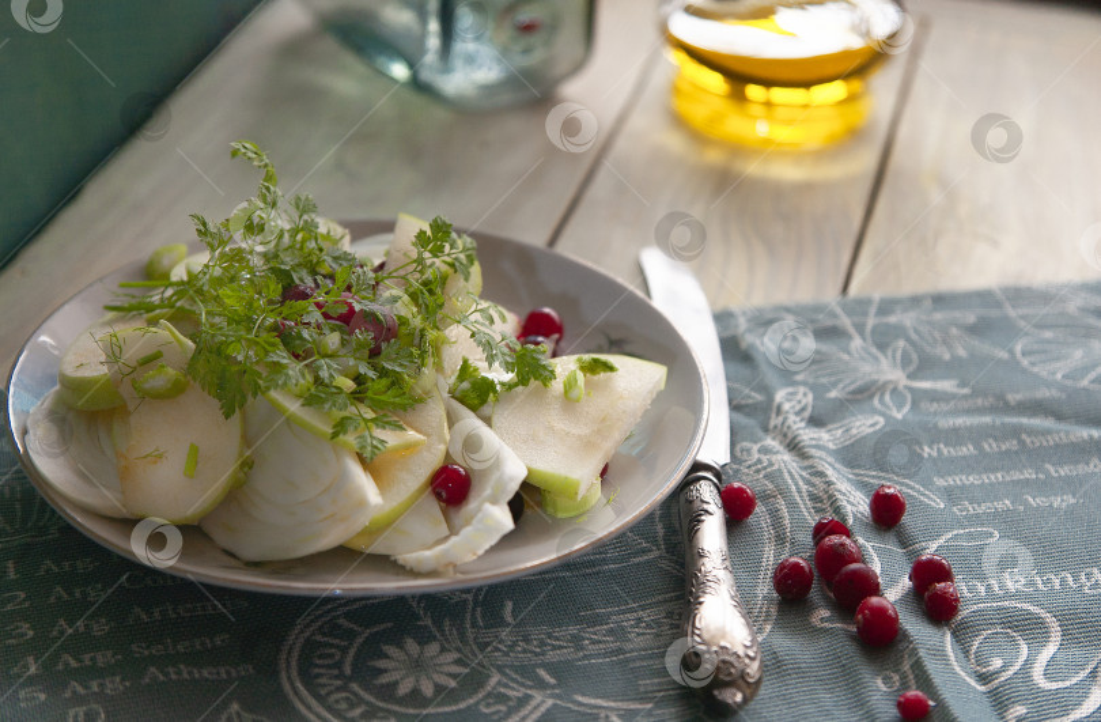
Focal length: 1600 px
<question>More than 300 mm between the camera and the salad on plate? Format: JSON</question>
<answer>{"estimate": true}</answer>
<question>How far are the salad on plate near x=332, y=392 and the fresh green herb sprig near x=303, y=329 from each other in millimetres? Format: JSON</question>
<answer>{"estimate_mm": 27}</answer>
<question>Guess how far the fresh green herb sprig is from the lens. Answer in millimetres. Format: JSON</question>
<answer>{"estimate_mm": 492}</answer>
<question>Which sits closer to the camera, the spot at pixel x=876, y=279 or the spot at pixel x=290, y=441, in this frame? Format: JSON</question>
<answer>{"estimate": "spot at pixel x=290, y=441"}</answer>
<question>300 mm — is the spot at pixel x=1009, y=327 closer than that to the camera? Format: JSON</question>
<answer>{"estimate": false}</answer>
